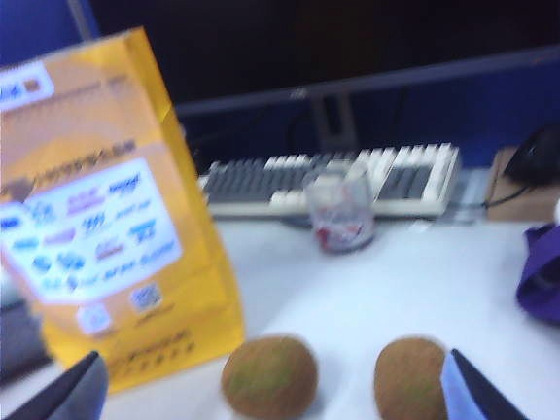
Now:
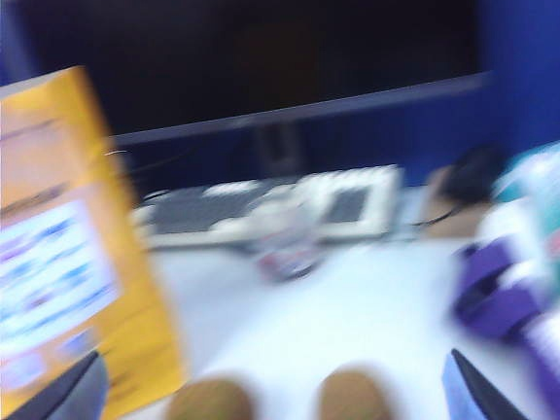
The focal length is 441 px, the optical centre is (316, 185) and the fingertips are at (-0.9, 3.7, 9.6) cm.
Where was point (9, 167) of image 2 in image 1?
[75, 122]
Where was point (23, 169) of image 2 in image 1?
[92, 124]
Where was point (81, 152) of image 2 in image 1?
[148, 110]
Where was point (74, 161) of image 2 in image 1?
[142, 119]
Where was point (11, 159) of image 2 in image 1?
[76, 115]
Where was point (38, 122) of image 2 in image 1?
[105, 79]
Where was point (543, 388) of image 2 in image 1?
out of view
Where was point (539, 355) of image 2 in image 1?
out of view
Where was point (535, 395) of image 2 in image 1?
out of view
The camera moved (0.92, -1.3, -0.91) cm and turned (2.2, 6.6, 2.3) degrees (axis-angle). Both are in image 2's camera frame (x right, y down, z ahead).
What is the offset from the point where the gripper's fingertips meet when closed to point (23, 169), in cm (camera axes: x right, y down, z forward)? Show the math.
Match in image 1: (92, 124)
Lens distortion: small
Corrected for the turn = (92, 124) rotated by (-2.2, -6.6, -2.3) degrees = (23, 148)
Shift in y = 148 − 169 = -21 px
Pixels from centre = 148 − 185 = -37 px
Depth = (focal length × move down − pixels from centre × move ahead) / shift = (441 × (-1.3) − (-37) × (-0.91)) / (-21) = (-573.3 − 33.67) / (-21) = -606.97 / (-21) = 28.9 cm
Right of the camera = (x − centre x) × depth / focal length = (23 − 316) × 28.9 / 441 = -19.2 cm
Down from the camera = (y − centre y) × depth / focal length = (169 − 185) × 28.9 / 441 = -1.0 cm
Offset = (right, down, depth) − fingertips = (-19.2, -1.0, 28.9) − (-0.9, 3.7, 9.6) = (-18.3, -4.7, 19.3) cm
Between the fingers? no
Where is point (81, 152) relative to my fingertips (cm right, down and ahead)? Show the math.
Match in image 1: (148, 110)
Lens distortion: small
Corrected for the turn = (148, 110) rotated by (-2.2, -6.6, -2.3) degrees = (85, 132)
Shift in y = 132 − 152 = -20 px
Pixels from centre = 132 − 185 = -53 px
Depth = (focal length × move down − pixels from centre × move ahead) / shift = (441 × (-1.3) − (-53) × (-0.91)) / (-20) = (-573.3 − 48.23) / (-20) = -621.53 / (-20) = 31.1 cm
Right of the camera = (x − centre x) × depth / focal length = (81 − 316) × 31.1 / 441 = -16.6 cm
Down from the camera = (y − centre y) × depth / focal length = (152 − 185) × 31.1 / 441 = -2.3 cm
Offset = (right, down, depth) − fingertips = (-16.6, -2.3, 31.1) − (-0.9, 3.7, 9.6) = (-15.7, -6.0, 21.5) cm
Between the fingers? no
